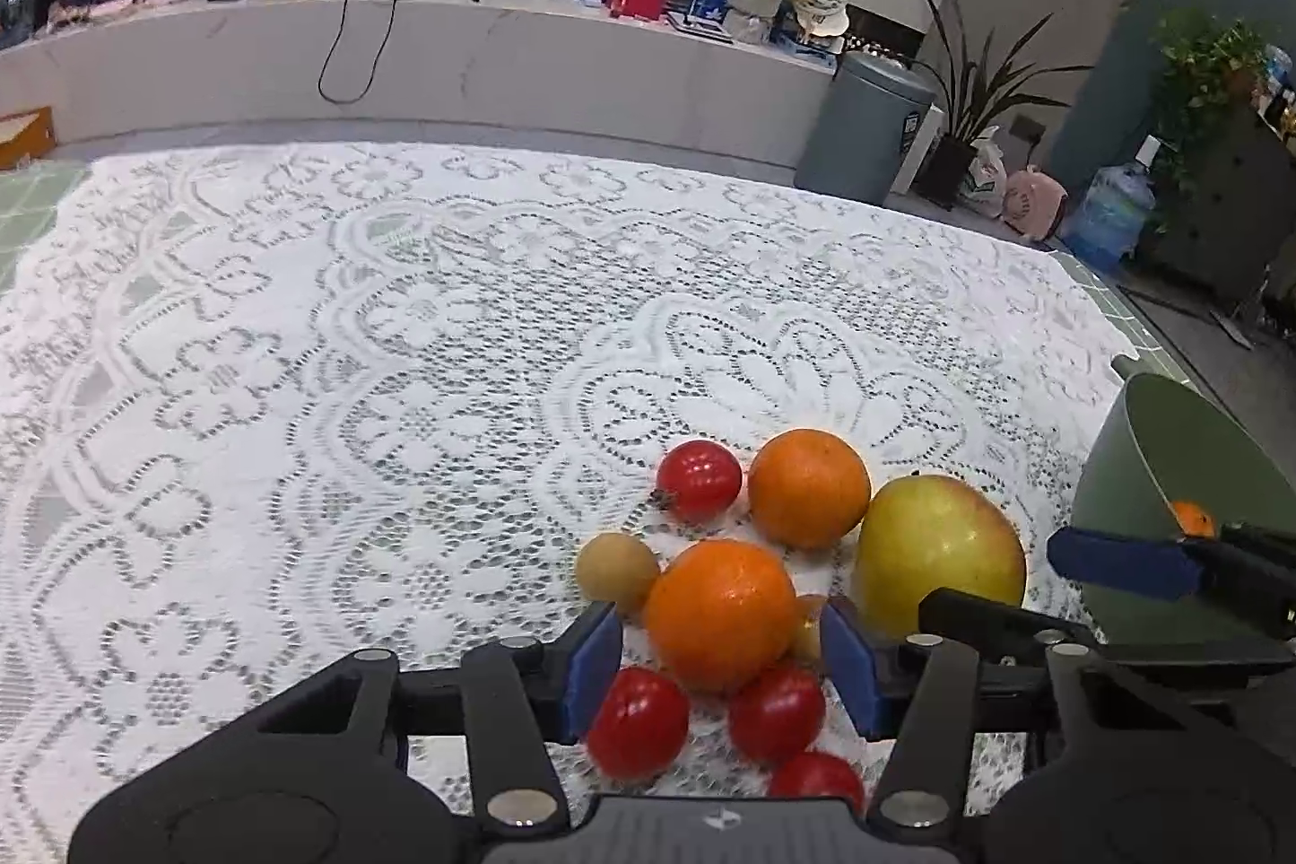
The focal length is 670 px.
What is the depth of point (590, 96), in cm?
145.2
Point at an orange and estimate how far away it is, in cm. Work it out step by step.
Position in the image: (725, 609)
Opposite edges: (660, 658), (783, 567)
Apparent size = √((783 − 660)² + (658 − 567)²) = 153 px
Real size ≈ 4.6 cm
Depth = focal length × real size / apparent size = 670 × 4.6 / 153 = 20.1 cm
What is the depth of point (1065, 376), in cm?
46.4
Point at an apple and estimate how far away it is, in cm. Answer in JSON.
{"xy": [934, 533], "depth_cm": 21.7}
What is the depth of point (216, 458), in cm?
20.1
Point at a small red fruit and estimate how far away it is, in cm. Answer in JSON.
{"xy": [639, 727], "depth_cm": 17.0}
